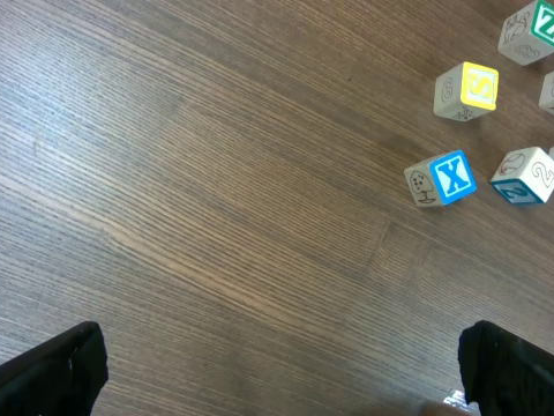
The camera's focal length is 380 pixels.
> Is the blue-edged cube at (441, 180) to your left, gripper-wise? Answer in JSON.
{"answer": false}
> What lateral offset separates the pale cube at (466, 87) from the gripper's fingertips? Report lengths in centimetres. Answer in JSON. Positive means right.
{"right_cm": 12.3}
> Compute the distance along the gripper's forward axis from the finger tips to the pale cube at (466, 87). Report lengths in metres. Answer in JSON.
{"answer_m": 0.197}
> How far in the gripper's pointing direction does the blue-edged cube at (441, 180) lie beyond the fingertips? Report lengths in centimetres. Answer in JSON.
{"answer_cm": 15.9}
